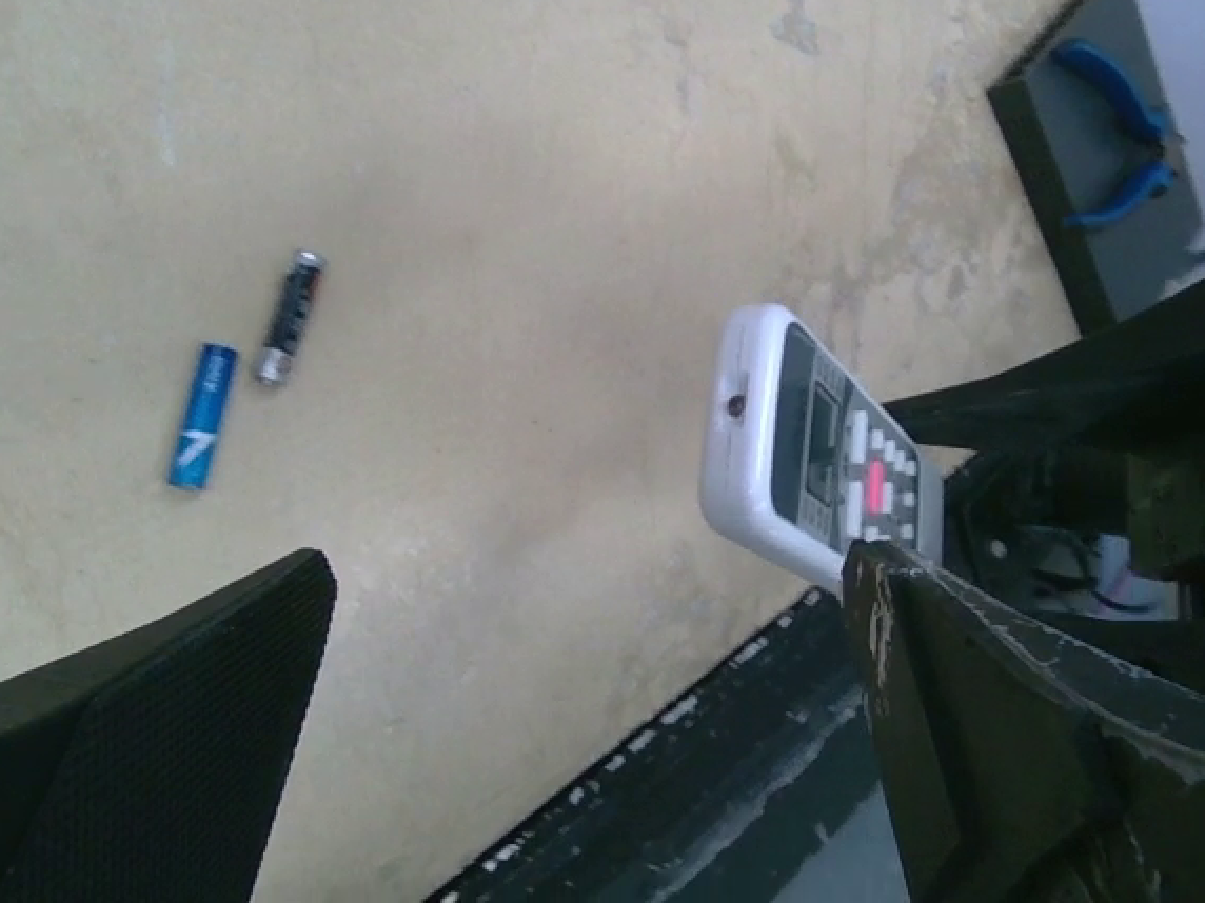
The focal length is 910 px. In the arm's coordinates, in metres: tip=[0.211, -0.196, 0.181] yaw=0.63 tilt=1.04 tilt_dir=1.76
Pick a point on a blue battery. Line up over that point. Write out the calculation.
Blue battery: pixel (196, 445)
Going straight down, the gripper lands at: (294, 502)
Error right in the picture: about -0.031 m
Error up in the picture: about 0.017 m
Picture right, in the arm's axes = (cos(yaw), sin(yaw)) = (cos(0.63), sin(0.63)) = (0.808, 0.589)
Picture up, in the arm's axes = (-sin(yaw), cos(yaw)) = (-0.589, 0.808)
Move = error right * picture right + error up * picture up = -0.031 * (0.808, 0.589) + 0.017 * (-0.589, 0.808) = (-0.035, -0.005) m
New position = tip + move = (0.211, -0.196) + (-0.035, -0.005) = (0.176, -0.201) m
Length of the move = sqrt((-0.035)^2 + (-0.005)^2) = 0.035 m
Already lined up (within 0.02 m)? 0.035 >= 0.02, so no
